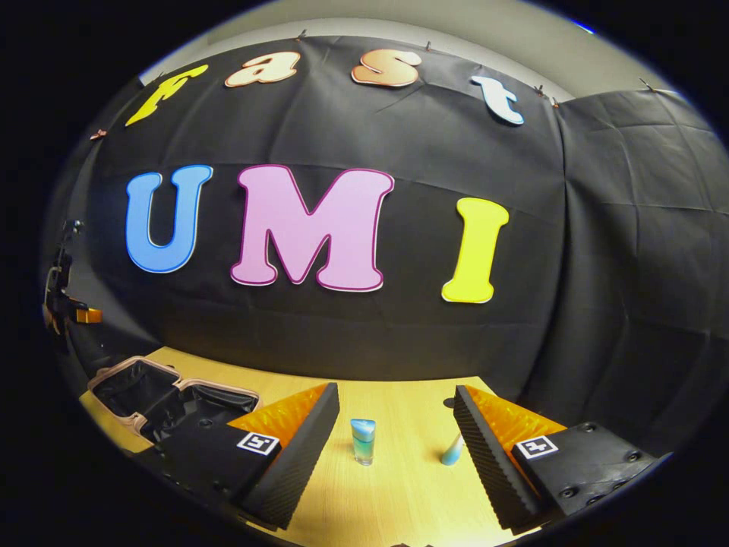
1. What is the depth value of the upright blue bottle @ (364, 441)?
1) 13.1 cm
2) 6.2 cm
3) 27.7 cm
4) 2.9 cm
3
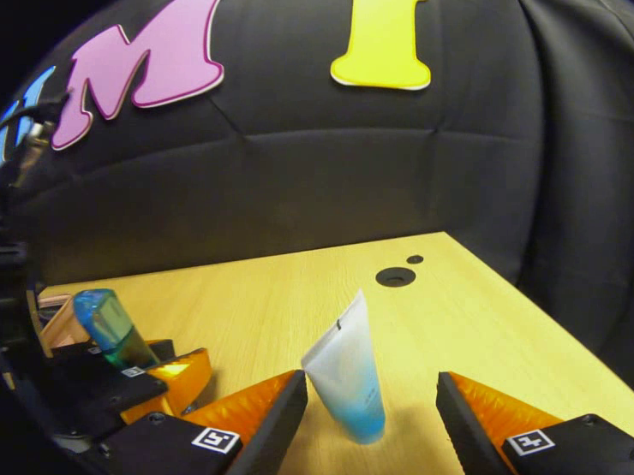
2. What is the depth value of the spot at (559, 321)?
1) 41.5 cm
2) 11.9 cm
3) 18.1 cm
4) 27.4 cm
1
